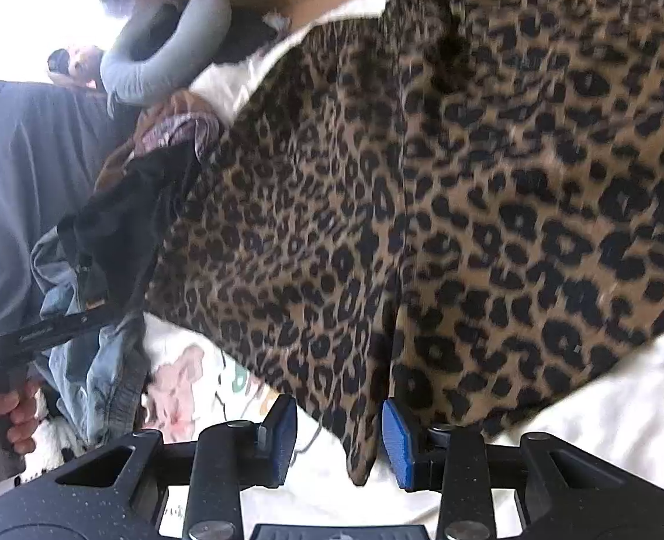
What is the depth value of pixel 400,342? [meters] 0.249
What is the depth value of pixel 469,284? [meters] 0.252
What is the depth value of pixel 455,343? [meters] 0.243
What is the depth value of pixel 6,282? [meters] 0.739
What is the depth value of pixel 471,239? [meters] 0.259
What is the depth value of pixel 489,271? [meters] 0.246
